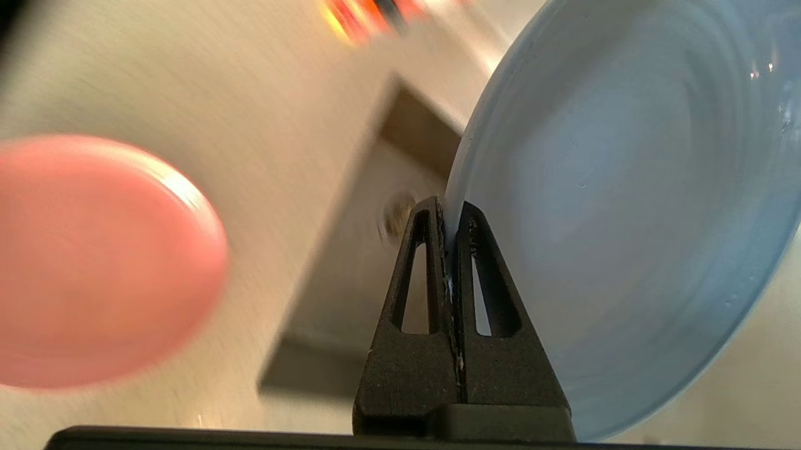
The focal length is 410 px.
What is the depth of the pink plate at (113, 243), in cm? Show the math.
Physical size ≈ 20.0 cm
Edges: (113, 141), (113, 377)
Size in the image = 377 - 141 = 236 px
Distance = focal length × physical size / size in the image = 410 × 20.0 / 236 = 34.7 cm
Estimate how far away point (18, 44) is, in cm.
30.2
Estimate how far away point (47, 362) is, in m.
0.317
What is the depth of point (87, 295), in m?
0.332
